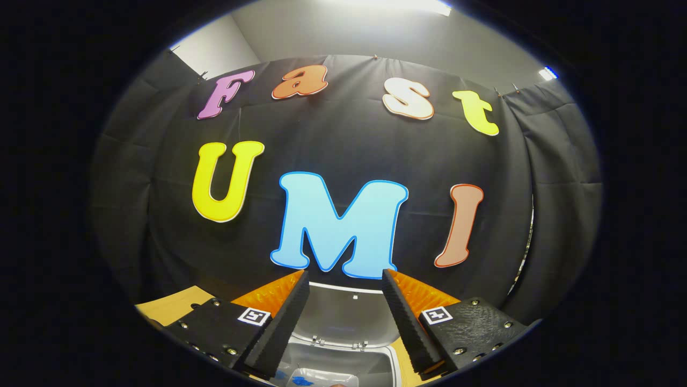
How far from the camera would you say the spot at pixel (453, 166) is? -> Roughly 41.2 centimetres.
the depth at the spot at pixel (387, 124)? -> Roughly 43.4 centimetres.
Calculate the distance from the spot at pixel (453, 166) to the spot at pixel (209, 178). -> Roughly 76.4 centimetres.
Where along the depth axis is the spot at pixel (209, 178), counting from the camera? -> Roughly 42.5 centimetres.
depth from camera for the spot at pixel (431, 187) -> Roughly 40.9 centimetres.
